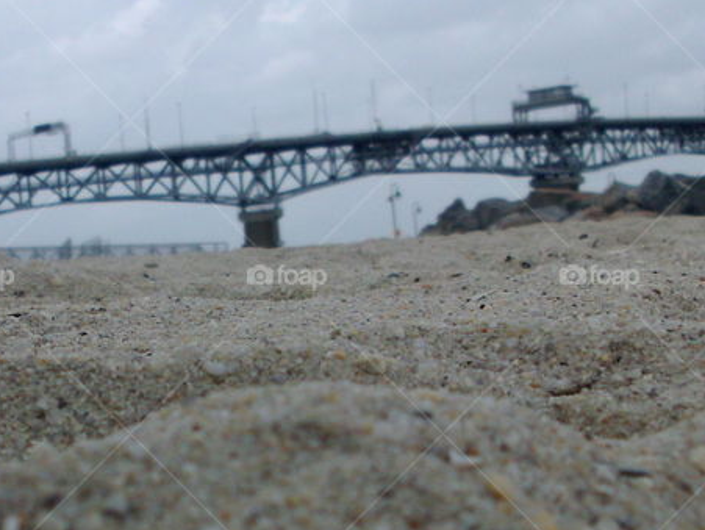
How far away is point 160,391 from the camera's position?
2151 mm

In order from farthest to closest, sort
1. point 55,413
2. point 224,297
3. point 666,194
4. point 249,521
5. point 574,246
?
1. point 666,194
2. point 574,246
3. point 224,297
4. point 55,413
5. point 249,521

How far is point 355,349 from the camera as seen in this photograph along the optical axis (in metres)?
2.45

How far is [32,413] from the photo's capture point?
2.05m

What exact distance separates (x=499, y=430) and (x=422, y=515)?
34cm

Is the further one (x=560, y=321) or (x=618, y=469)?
(x=560, y=321)

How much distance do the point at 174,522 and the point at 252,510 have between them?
0.36ft

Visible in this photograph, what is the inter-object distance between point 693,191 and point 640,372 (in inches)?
396

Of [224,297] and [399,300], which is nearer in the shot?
[399,300]

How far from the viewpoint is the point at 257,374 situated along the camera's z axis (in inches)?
89.4

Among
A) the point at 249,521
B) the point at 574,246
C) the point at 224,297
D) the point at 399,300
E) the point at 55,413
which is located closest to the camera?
the point at 249,521

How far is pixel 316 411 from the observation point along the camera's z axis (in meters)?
1.63

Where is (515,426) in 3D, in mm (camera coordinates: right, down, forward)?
(274, 275, 1707)

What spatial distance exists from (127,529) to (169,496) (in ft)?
0.32

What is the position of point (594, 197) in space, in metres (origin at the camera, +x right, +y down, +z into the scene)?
(3.21, -0.86, 13.90)

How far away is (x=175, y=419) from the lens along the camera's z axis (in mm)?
1667

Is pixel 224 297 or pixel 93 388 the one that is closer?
pixel 93 388

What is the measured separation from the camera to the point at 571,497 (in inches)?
59.0

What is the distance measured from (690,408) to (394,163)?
17.6 metres

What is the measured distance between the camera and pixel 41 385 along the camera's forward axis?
2.17 m

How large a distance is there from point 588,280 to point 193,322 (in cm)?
153

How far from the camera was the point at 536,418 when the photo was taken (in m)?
1.80

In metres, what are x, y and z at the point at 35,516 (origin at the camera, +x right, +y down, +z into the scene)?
(-0.44, 0.35, 1.31)
